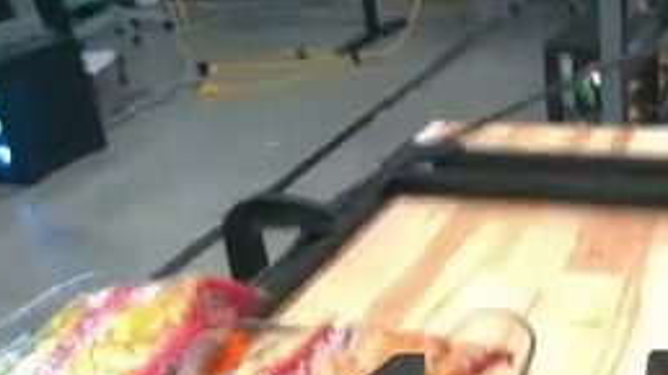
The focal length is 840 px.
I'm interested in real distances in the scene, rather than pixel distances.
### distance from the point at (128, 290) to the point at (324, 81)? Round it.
Approx. 408 centimeters.

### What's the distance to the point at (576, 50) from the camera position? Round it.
Approx. 250 centimeters.

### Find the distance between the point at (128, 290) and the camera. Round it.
Approx. 43 centimeters.

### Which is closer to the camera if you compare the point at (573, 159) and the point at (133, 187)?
The point at (573, 159).

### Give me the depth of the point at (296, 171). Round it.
Approx. 321 centimeters.

